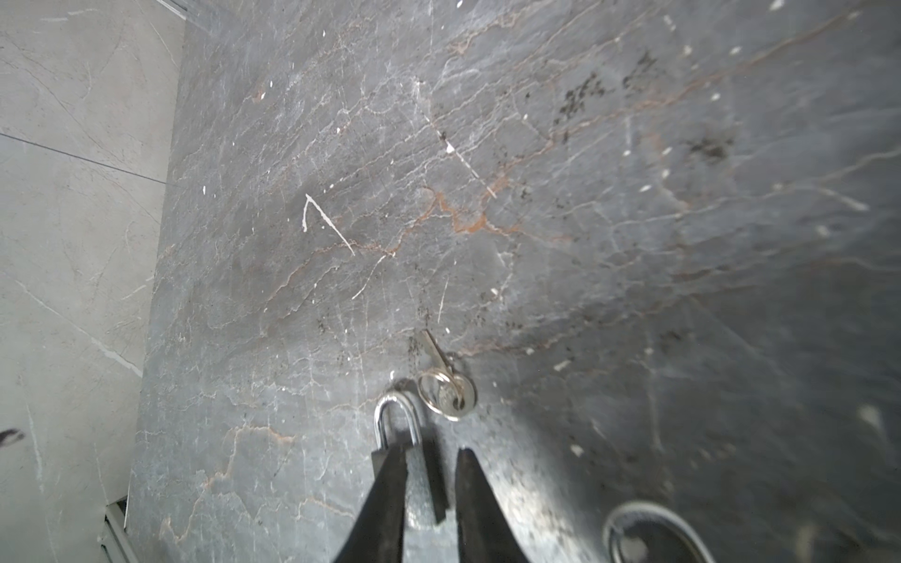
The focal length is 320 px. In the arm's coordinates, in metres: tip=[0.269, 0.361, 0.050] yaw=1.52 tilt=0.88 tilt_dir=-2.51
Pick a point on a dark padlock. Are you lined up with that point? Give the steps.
Dark padlock: pixel (423, 511)
Spot straight below the gripper: (486, 432)
Offset right in the picture: about -0.028 m
Offset up in the picture: about -0.033 m
Picture right, in the arm's axes = (cos(yaw), sin(yaw)) = (cos(1.52), sin(1.52)) = (0.051, 0.999)
Picture up, in the arm's axes = (-sin(yaw), cos(yaw)) = (-0.999, 0.051)
Move = offset right * picture right + offset up * picture up = -0.028 * (0.051, 0.999) + (-0.033) * (-0.999, 0.051) = (0.032, -0.030) m
Target = tip + move = (0.269, 0.361) + (0.032, -0.030) = (0.301, 0.331) m
Length of the move = sqrt(0.032^2 + (-0.030)^2) = 0.044 m
Lined up (within 0.02 m)? 0.044 >= 0.02, so no
